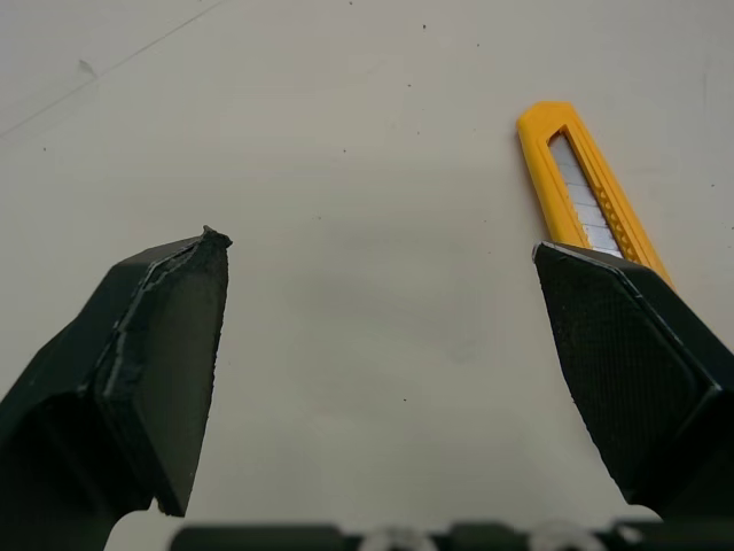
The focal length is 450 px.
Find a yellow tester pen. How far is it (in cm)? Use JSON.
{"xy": [587, 211], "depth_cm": 18.0}
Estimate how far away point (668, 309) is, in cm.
6.4
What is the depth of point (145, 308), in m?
0.06
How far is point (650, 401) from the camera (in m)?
0.06
